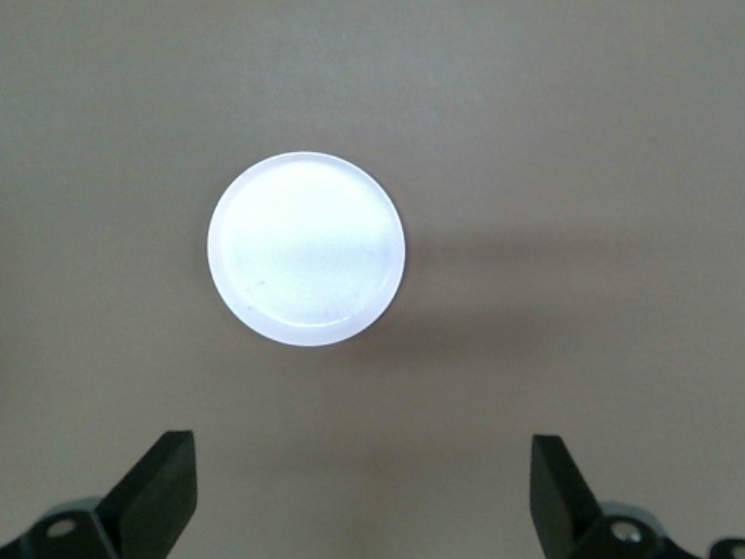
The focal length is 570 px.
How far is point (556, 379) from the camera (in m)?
0.569
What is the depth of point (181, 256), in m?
0.554
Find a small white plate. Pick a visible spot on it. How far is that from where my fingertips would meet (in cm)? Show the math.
Where the fingertips would meet: pixel (368, 448), depth: about 16.4 cm
Small white plate: pixel (305, 231), depth: about 54.8 cm
Forward = object depth - fingertip depth = 54.8 - 16.4 = 38.4 cm
Right of the fingertips: about -8.5 cm
Down from the fingertips: about -6.8 cm
Straight-line distance = sqrt(forward^2 + right^2 + down^2) = sqrt(38.4^2 + (-8.5)^2 + (-6.8)^2) = 39.9 cm
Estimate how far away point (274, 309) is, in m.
0.555
